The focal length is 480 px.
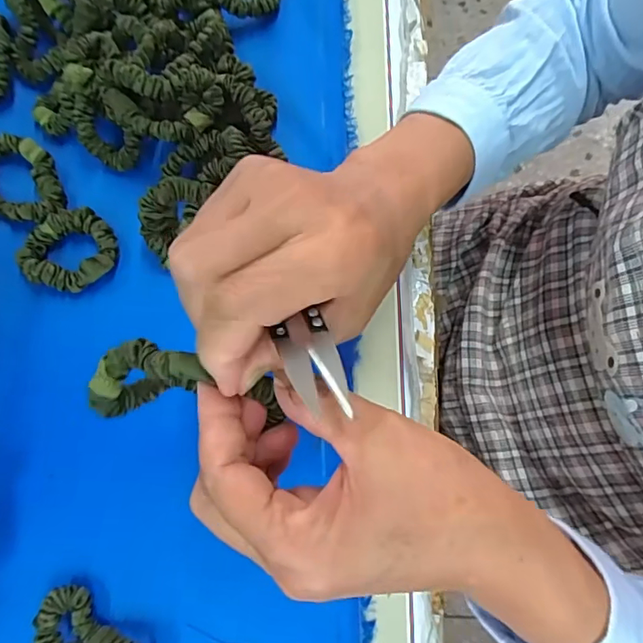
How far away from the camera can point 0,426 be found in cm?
29.5

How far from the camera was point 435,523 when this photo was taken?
0.164 m

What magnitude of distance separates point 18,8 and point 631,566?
568 mm

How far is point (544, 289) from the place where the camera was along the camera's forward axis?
0.375m

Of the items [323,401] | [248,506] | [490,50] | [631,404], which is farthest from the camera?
[490,50]

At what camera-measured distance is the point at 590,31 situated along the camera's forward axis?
28.8 cm

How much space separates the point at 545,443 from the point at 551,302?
0.107 metres

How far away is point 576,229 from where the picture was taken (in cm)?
37.4

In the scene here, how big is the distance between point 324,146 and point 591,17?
0.172 metres

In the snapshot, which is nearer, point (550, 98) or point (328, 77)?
point (550, 98)

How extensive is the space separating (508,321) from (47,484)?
35.5 cm

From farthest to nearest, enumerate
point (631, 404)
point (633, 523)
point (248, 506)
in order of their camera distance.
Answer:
point (633, 523) > point (631, 404) > point (248, 506)

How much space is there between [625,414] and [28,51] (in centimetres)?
45.3

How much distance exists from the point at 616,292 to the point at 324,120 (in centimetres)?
22.2

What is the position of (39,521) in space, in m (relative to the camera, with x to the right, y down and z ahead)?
(-0.174, 0.123, 0.290)

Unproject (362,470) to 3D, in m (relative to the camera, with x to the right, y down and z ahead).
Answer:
(0.014, 0.052, 0.168)

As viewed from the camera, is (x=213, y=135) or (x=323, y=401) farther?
(x=213, y=135)

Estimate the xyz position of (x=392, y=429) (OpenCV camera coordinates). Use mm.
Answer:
(26, 40, 178)

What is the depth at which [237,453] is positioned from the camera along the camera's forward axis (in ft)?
0.588

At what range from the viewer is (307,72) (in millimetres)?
360

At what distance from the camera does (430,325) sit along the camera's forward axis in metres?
0.329

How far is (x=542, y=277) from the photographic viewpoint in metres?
0.380

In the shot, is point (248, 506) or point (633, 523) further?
point (633, 523)
